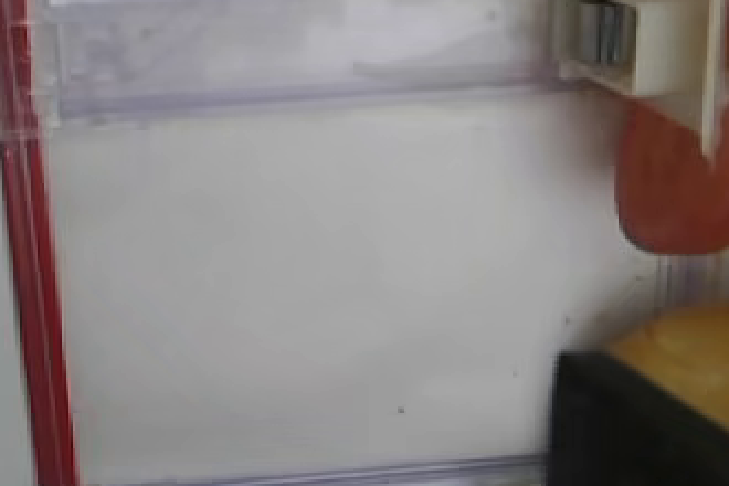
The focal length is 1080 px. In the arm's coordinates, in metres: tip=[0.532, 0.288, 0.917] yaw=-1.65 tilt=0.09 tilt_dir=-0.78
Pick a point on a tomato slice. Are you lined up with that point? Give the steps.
Tomato slice: at (685, 204)
Going straight down, the gripper lands at: (179, 118)
Offset right in the picture ≈ 0.103 m
Offset up in the picture ≈ -0.009 m
Picture right, in the arm's axes = (cos(yaw), sin(yaw)) = (cos(-1.65), sin(-1.65)) = (-0.079, -0.997)
Picture up, in the arm's axes = (-sin(yaw), cos(yaw)) = (0.997, -0.079)
Move = offset right · picture right + offset up · picture up = 0.103 · (-0.079, -0.997) + (-0.009) · (0.997, -0.079) = (-0.017, -0.102) m
Goal = tip + move = (0.532, 0.288) + (-0.017, -0.102) = (0.515, 0.186) m
Distance to move = √((-0.017)² + (-0.102)²) = 0.103 m
Lined up (within 0.02 m)? 0.103 ≥ 0.02, so no
